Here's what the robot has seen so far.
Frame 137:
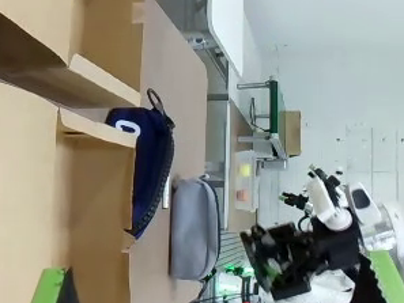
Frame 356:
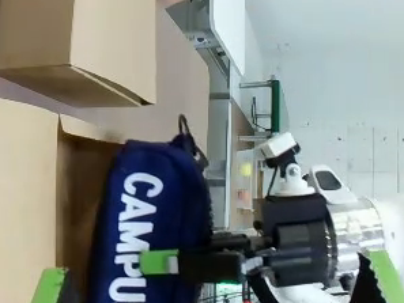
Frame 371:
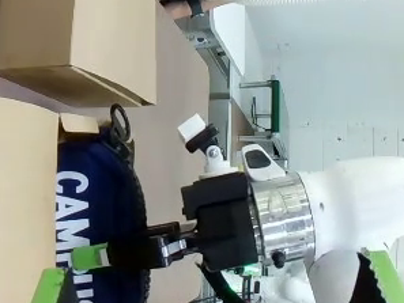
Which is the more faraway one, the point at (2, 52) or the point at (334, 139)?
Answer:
The point at (334, 139).
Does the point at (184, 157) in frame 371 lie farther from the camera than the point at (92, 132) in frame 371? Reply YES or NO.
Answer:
YES.
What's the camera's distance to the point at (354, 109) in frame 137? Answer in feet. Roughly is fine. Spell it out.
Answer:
Twelve feet.
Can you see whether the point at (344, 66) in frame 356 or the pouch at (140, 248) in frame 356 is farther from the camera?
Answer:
The point at (344, 66) in frame 356.
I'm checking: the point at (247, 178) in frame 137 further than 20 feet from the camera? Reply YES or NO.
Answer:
NO.
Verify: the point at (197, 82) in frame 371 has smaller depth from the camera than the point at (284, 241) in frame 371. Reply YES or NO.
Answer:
NO.
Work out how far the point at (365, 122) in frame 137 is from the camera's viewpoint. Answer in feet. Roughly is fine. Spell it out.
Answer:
Eleven feet.
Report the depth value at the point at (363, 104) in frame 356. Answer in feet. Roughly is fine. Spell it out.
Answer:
Twelve feet.
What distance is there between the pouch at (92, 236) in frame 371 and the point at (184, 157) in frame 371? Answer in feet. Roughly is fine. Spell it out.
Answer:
Two feet.
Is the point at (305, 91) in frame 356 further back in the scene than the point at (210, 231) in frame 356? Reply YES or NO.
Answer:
YES.
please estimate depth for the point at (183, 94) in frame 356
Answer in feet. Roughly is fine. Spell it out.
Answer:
Three feet.
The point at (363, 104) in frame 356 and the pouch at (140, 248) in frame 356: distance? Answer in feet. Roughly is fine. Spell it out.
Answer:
Eleven feet.
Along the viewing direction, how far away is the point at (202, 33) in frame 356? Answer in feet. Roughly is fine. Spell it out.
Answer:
Five feet.
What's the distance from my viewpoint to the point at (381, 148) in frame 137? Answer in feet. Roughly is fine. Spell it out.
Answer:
Eleven feet.
